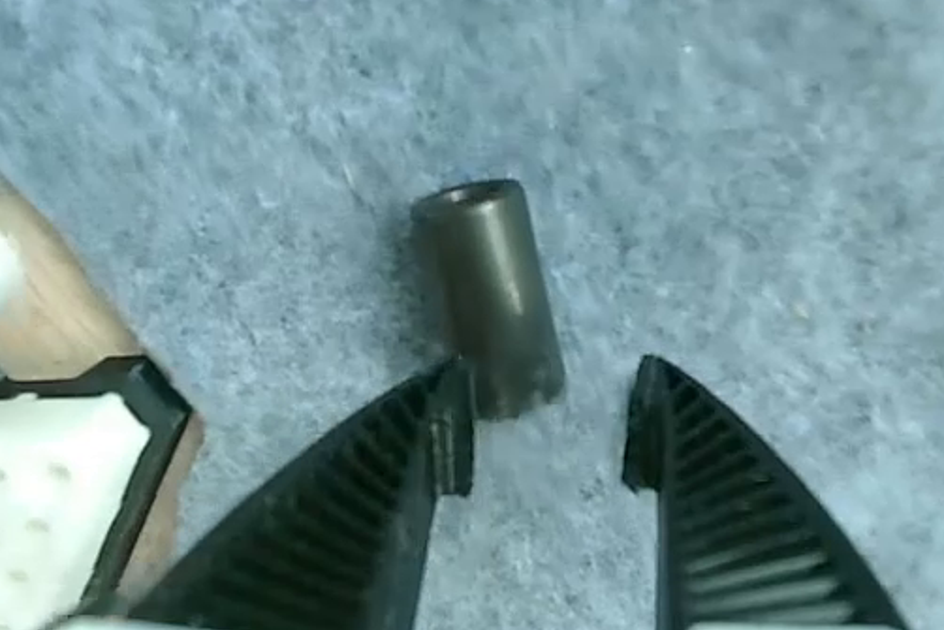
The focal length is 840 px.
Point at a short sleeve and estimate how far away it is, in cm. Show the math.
Position in the image: (491, 283)
Edges: (463, 186), (516, 415)
Apparent size = sqrt((516 - 463)^2 + (415 - 186)^2) = 235 px
Physical size: about 3.6 cm
Depth = focal length * physical size / apparent size = 840 * 3.6 / 235 = 12.9 cm
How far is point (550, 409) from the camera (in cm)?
14.6
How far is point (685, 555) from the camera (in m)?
0.09
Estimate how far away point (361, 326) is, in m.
0.14
